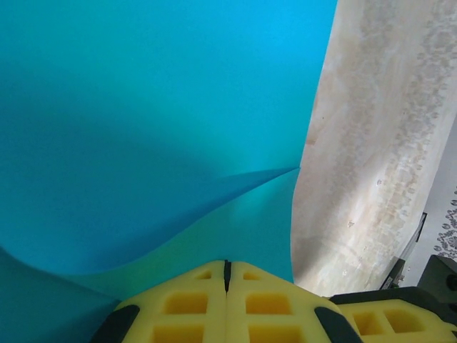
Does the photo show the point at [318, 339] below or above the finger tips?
below
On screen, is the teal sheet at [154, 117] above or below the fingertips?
above
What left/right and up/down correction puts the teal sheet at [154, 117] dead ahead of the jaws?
15 millimetres left, 57 millimetres up
